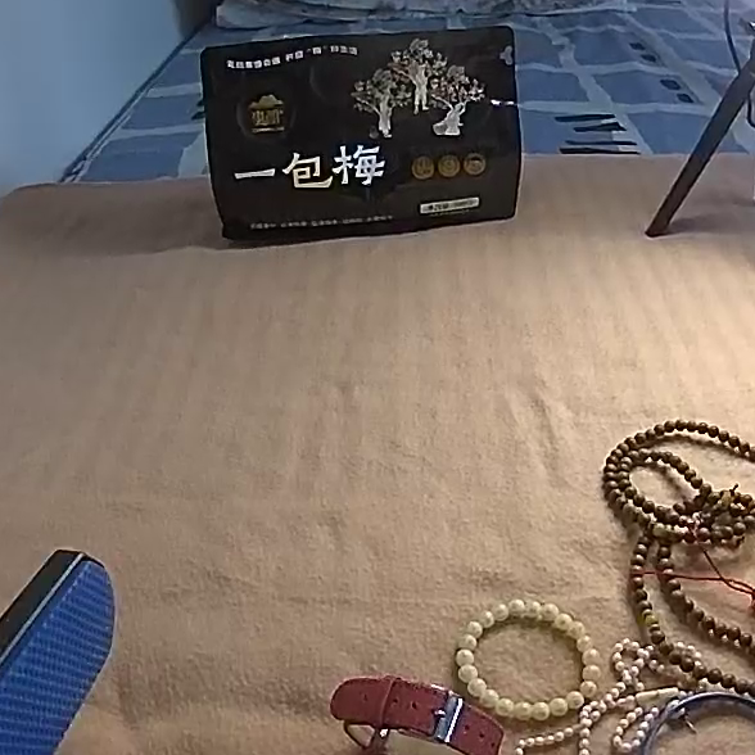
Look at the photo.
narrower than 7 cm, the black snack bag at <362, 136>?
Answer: No
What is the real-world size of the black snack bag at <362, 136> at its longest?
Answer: Approx. 23.7 cm
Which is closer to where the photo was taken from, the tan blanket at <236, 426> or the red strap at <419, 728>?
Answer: The red strap
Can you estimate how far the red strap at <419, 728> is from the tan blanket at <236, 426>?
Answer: Approx. 23.6 cm
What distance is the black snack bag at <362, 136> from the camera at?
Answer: Approx. 57.5 cm
